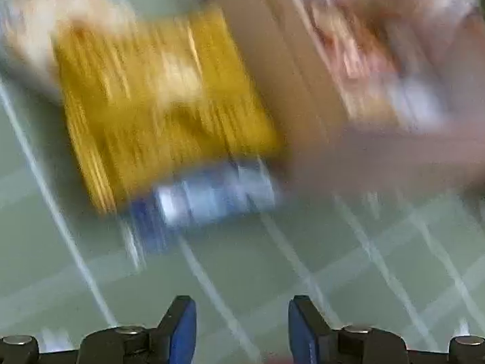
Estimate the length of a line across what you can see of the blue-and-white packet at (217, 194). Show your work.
Real span ≈ 7.2 cm
Edge pixels: (129, 224), (272, 176)
Span in the image = sqrt((272 - 129)^2 + (224 - 176)^2) = 151 px
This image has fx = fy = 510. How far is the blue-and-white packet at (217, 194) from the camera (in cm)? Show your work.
Distance = focal length * real span / span in the image = 510 * 7.2 / 151 = 24.3 cm
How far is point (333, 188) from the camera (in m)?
0.267
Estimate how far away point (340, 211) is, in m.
0.274
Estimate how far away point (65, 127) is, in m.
0.232
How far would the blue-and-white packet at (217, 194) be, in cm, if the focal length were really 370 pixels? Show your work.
Distance = focal length * real span / span in the image = 370 * 7.2 / 151 = 17.6 cm
